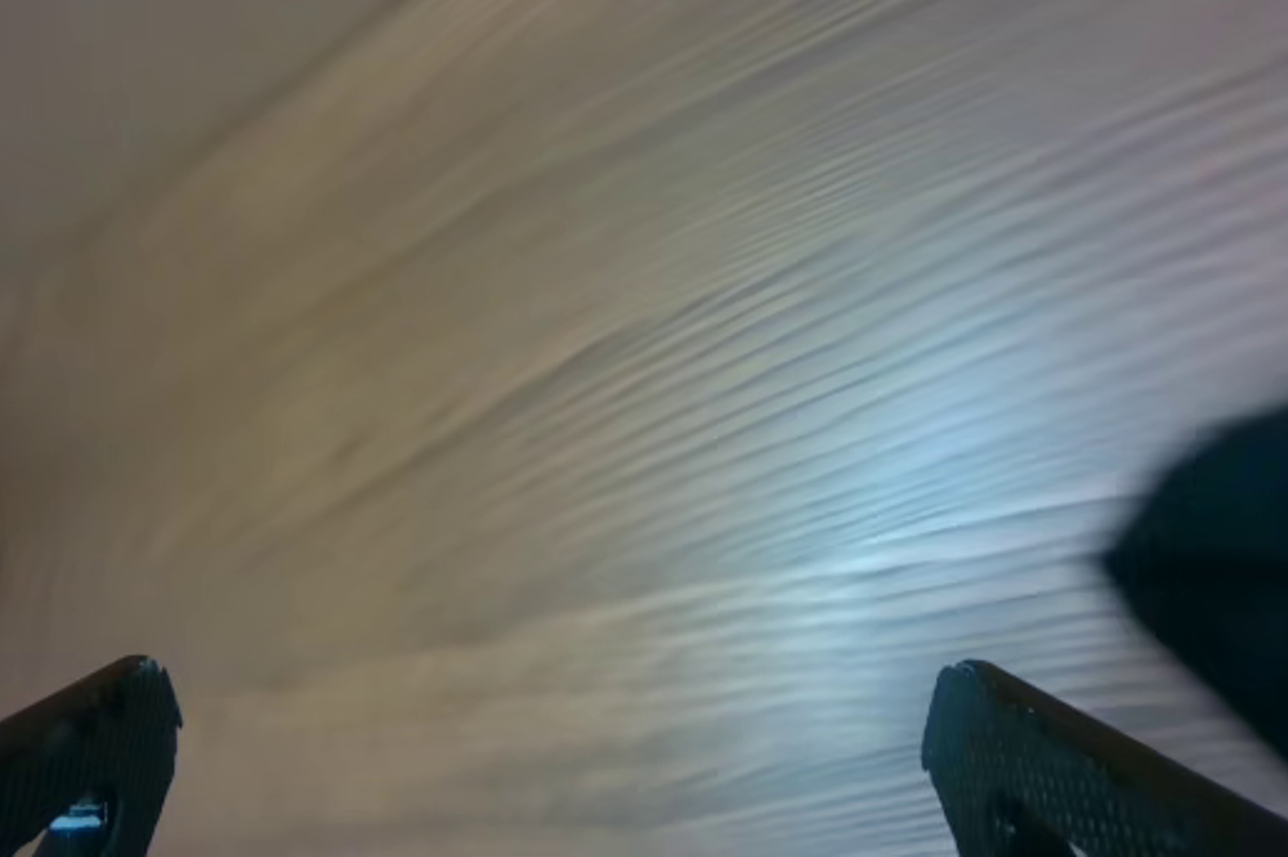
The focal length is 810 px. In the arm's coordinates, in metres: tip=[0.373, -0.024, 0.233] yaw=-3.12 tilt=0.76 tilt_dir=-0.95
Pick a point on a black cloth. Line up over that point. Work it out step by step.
Black cloth: pixel (1231, 559)
Going straight down, the gripper lands at: (857, 599)
Offset right in the picture ~ 0.112 m
Offset up in the picture ~ 0.017 m
Picture right, in the arm's axes = (cos(yaw), sin(yaw)) = (cos(-3.12), sin(-3.12)) = (-1.000, -0.022)
Picture up, in the arm's axes = (-sin(yaw), cos(yaw)) = (0.022, -1.000)
Move = offset right * picture right + offset up * picture up = 0.112 * (-1.000, -0.022) + 0.017 * (0.022, -1.000) = (-0.112, -0.019) m
New position = tip + move = (0.373, -0.024) + (-0.112, -0.019) = (0.261, -0.043) m
Length of the move = sqrt((-0.112)**2 + (-0.019)**2) = 0.114 m
Lined up to begin with (within 0.02 m)? 0.114 >= 0.02, so no
